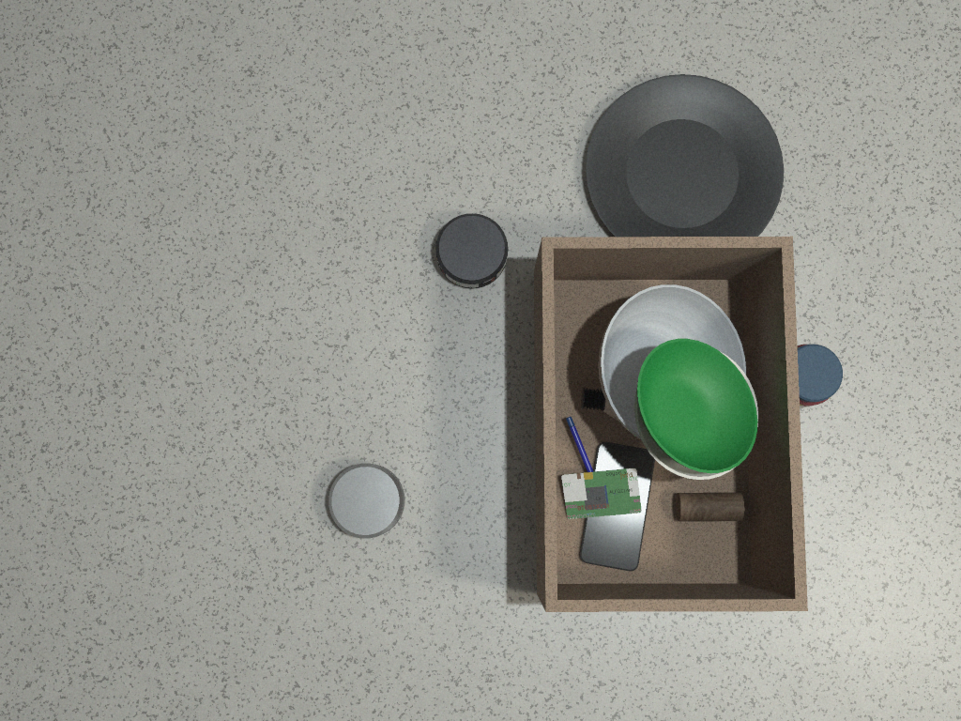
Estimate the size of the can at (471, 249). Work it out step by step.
Real size ≈ 8.9 cm
Edge pixels: (471, 213), (471, 288)
Apparent size = 288 − 213 = 75 px
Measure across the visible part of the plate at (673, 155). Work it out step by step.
Real size ≈ 23.3 cm
Edge pixels: (587, 155), (782, 155)
Apparent size = 782 − 587 = 195 px
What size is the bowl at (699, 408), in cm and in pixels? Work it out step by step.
Real size ≈ 14.3 cm
Edge pixels: (647, 356), (746, 455)
Apparent size = √((746 − 647)² + (455 − 356)²) = 140 px
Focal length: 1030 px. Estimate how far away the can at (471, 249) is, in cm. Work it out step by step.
Distance = focal length × real size ÷ apparent size = 1030 × 8.9 ÷ 75 = 122.2 cm
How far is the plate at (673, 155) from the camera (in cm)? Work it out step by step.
Distance = focal length × real size ÷ apparent size = 1030 × 23.3 ÷ 195 = 123.1 cm
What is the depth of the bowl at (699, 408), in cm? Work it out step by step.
Distance = focal length × real size ÷ apparent size = 1030 × 14.3 ÷ 140 = 105.2 cm
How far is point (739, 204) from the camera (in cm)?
123.7
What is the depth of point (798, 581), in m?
1.02
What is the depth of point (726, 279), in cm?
122.8
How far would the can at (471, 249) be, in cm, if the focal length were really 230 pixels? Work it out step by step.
Distance = focal length × real size ÷ apparent size = 230 × 8.9 ÷ 75 = 27.3 cm
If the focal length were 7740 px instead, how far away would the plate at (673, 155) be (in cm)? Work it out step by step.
Distance = focal length × real size ÷ apparent size = 7740 × 23.3 ÷ 195 = 924.8 cm
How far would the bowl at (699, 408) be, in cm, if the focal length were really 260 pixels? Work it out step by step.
Distance = focal length × real size ÷ apparent size = 260 × 14.3 ÷ 140 = 26.6 cm
